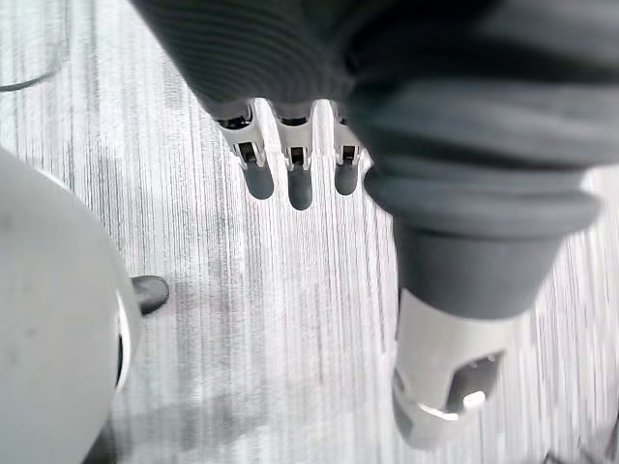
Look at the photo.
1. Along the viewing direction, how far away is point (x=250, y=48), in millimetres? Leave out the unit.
63
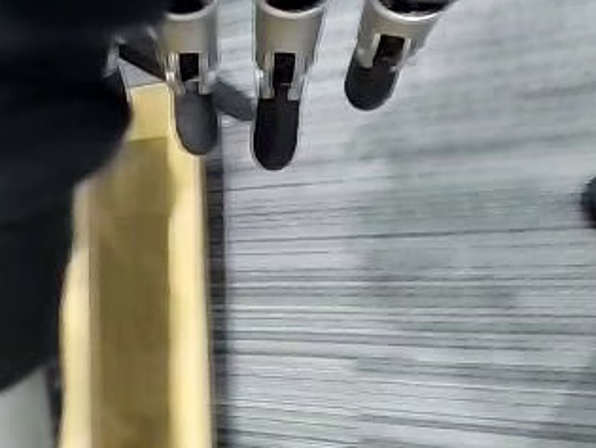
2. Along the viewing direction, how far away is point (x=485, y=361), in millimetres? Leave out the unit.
570
